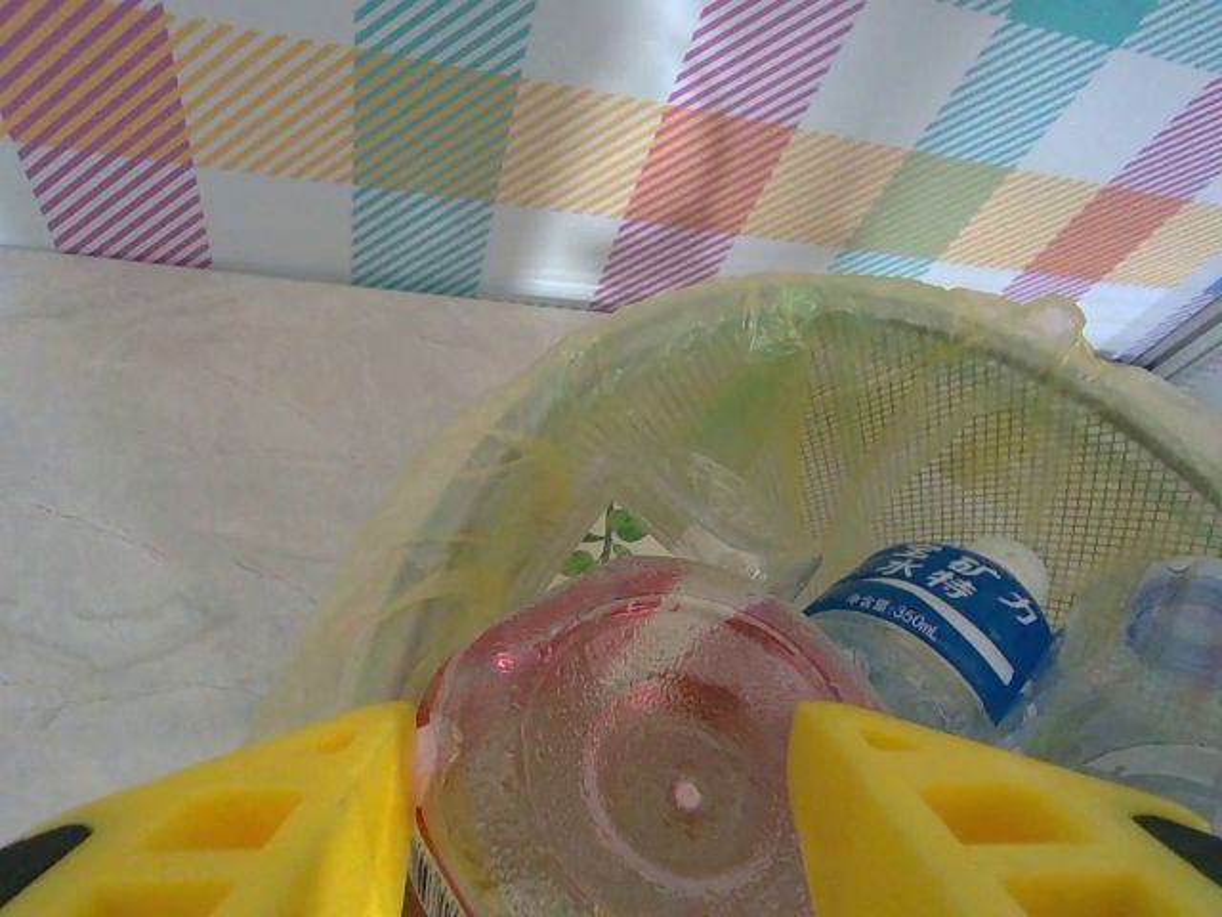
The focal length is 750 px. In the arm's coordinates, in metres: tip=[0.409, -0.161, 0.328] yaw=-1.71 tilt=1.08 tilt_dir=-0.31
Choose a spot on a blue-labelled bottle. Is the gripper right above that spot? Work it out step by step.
Blue-labelled bottle: pixel (944, 625)
Where the gripper would land: (581, 764)
Gap right in the picture ≈ 0.112 m
Gap up in the picture ≈ 0.050 m
Picture right, in the arm's axes = (cos(yaw), sin(yaw)) = (cos(-1.71), sin(-1.71)) = (-0.139, -0.990)
Picture up, in the arm's axes = (-sin(yaw), cos(yaw)) = (0.990, -0.139)
Move = gap right * picture right + gap up * picture up = 0.112 * (-0.139, -0.990) + 0.050 * (0.990, -0.139) = (0.034, -0.118) m
New position = tip + move = (0.409, -0.161) + (0.034, -0.118) = (0.443, -0.279) m
Distance to move = sqrt(0.034^2 + (-0.118)^2) = 0.123 m
Lined up (within 0.02 m)? 0.123 >= 0.02, so no
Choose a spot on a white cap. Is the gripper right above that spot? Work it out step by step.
White cap: pixel (1024, 558)
Where the gripper would land: (581, 764)
Gap right in the picture ≈ 0.166 m
Gap up in the picture ≈ 0.085 m
Picture right, in the arm's axes = (cos(yaw), sin(yaw)) = (cos(-1.71), sin(-1.71)) = (-0.139, -0.990)
Picture up, in the arm's axes = (-sin(yaw), cos(yaw)) = (0.990, -0.139)
Move = gap right * picture right + gap up * picture up = 0.166 * (-0.139, -0.990) + 0.085 * (0.990, -0.139) = (0.061, -0.176) m
New position = tip + move = (0.409, -0.161) + (0.061, -0.176) = (0.470, -0.337) m
Distance to move = sqrt(0.061^2 + (-0.176)^2) = 0.186 m
Lined up (within 0.02 m)? 0.186 >= 0.02, so no
